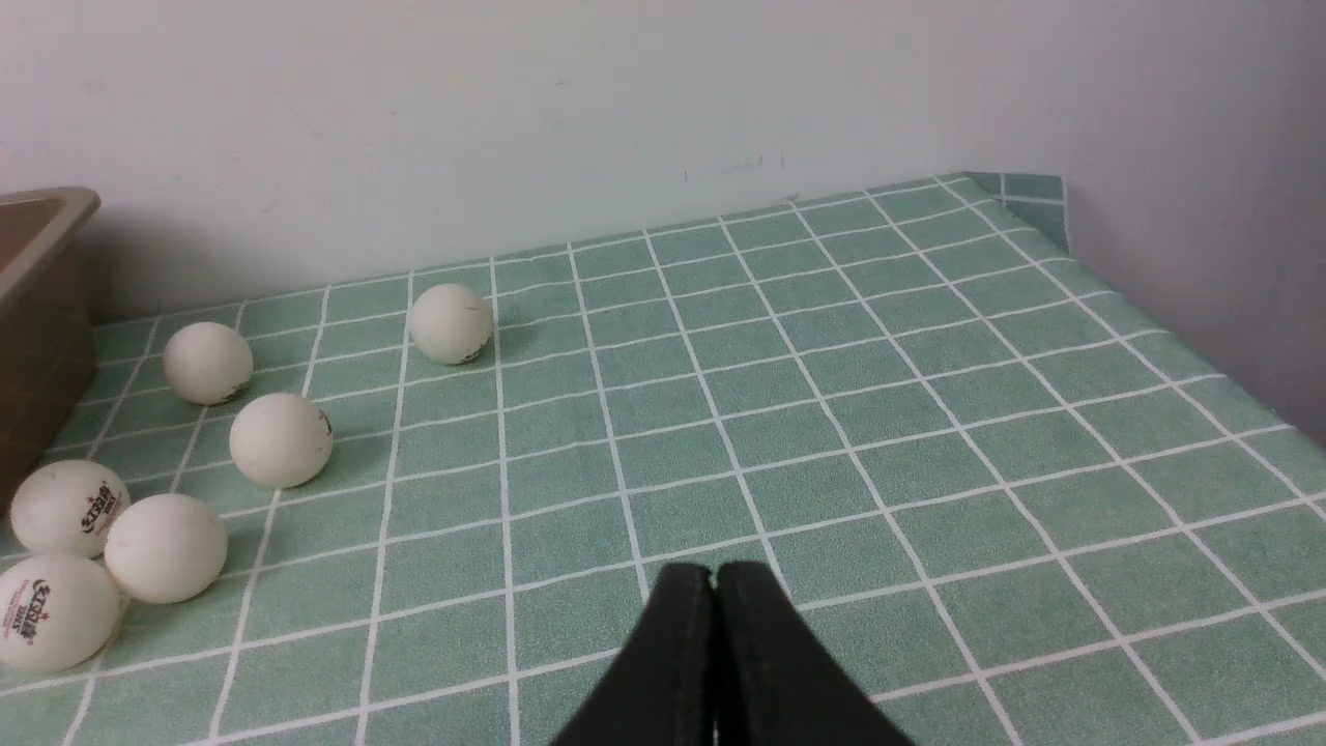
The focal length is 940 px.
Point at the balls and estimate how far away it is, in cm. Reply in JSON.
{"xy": [280, 440], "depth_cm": 39.0}
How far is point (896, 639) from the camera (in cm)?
30.9
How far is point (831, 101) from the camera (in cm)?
57.0
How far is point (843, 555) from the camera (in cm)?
34.3
